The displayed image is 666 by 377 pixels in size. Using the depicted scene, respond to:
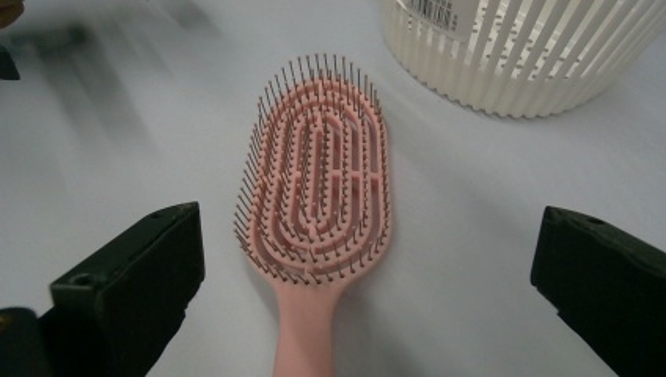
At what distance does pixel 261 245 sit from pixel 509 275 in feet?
0.368

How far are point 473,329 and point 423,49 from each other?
0.469ft

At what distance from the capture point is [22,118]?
0.235 metres

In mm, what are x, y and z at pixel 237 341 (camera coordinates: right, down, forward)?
(-41, 67, 149)

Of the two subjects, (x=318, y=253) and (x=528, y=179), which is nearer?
(x=318, y=253)

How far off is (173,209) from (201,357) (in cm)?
9.6

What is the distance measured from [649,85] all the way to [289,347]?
0.795ft

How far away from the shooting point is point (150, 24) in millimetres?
275

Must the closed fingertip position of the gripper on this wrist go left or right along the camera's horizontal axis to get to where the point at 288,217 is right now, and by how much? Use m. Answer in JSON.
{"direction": "left", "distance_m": 0.030}

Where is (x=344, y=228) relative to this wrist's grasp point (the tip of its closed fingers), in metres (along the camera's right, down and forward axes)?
(-0.003, 0.012, 0.043)

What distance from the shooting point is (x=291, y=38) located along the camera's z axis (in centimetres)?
24.5

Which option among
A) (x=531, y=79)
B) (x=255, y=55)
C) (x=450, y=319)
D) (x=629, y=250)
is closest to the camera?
(x=629, y=250)

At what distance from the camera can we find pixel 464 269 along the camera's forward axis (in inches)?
6.08

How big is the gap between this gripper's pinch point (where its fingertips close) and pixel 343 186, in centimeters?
5.7

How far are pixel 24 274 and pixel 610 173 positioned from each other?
1.000ft

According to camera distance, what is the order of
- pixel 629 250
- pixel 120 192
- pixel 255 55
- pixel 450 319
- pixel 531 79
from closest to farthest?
pixel 629 250 < pixel 450 319 < pixel 531 79 < pixel 120 192 < pixel 255 55

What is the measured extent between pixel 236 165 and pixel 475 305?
0.141m

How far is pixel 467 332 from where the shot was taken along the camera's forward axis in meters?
0.142

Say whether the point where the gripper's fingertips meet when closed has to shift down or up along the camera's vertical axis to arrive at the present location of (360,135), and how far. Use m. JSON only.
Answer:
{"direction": "up", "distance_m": 0.034}

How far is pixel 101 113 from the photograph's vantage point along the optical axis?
22.9cm

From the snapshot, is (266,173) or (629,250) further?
(266,173)

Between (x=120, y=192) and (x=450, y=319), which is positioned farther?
(x=120, y=192)

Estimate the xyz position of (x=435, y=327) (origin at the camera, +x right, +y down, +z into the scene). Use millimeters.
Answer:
(44, 59, 144)

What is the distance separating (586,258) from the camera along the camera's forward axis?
0.074 meters

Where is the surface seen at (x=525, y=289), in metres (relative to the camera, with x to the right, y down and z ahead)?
(0.084, 0.044, 0.148)

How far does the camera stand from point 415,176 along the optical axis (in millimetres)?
180

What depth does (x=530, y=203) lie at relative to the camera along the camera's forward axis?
0.549 ft
